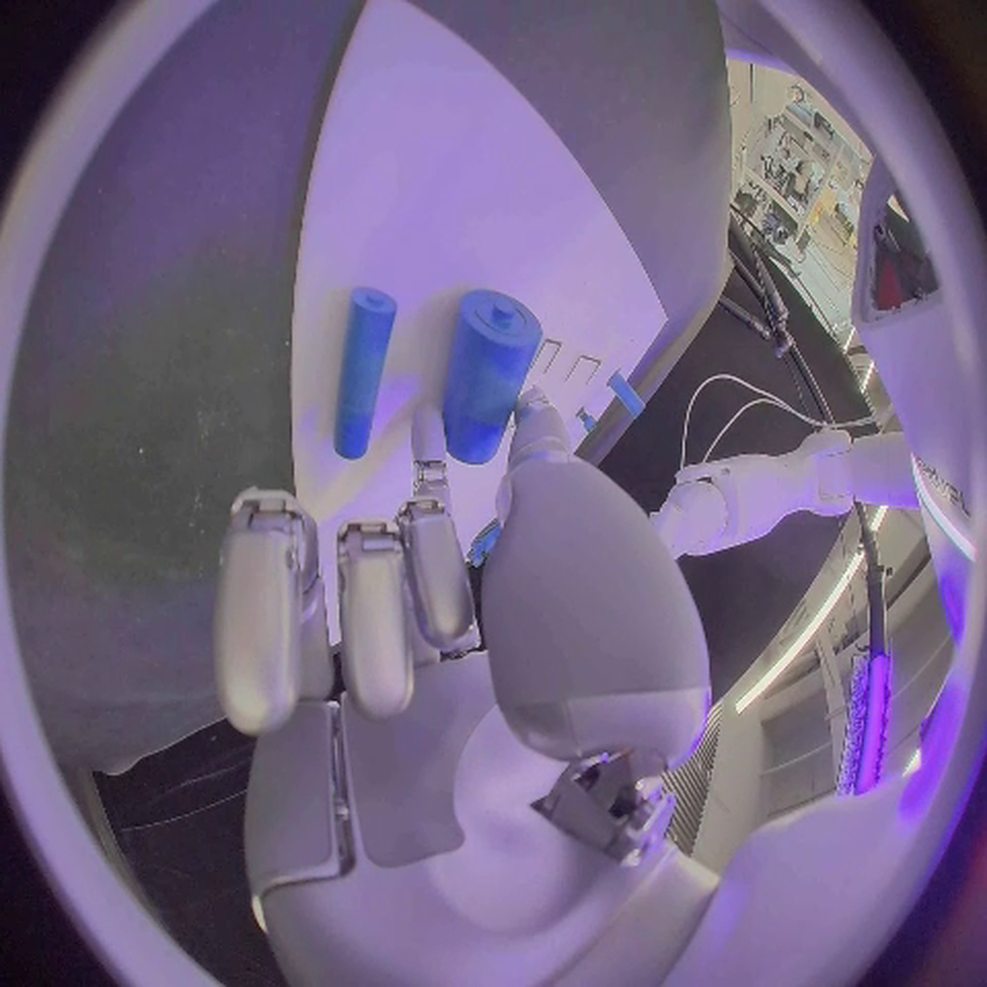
Query: Depth to the blue cylinder at 371,313, please. (in inches) Round it. Use a full sentence.
Result: The z-distance from the camera to the blue cylinder at 371,313 is 3 inches.
Query: In the real world, how long is the blue cylinder at 371,313? (in inches) Round it. Use a full sentence.
Result: In the real world, the longest dimension of the blue cylinder at 371,313 is about 2 inches.
